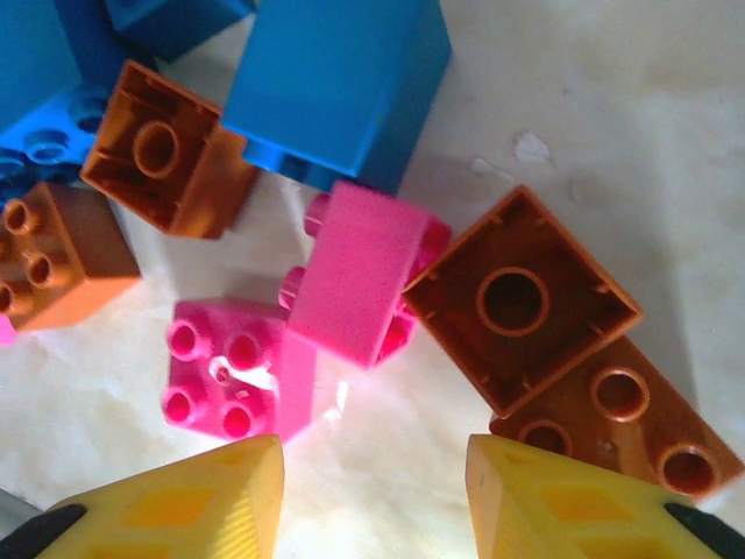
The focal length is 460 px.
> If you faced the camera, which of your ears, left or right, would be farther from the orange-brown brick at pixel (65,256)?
left
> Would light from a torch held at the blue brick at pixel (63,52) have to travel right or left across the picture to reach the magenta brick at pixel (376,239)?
right
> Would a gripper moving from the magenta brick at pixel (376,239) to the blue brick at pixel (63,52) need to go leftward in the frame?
yes
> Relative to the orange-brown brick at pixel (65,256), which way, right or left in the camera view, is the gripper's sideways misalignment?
right
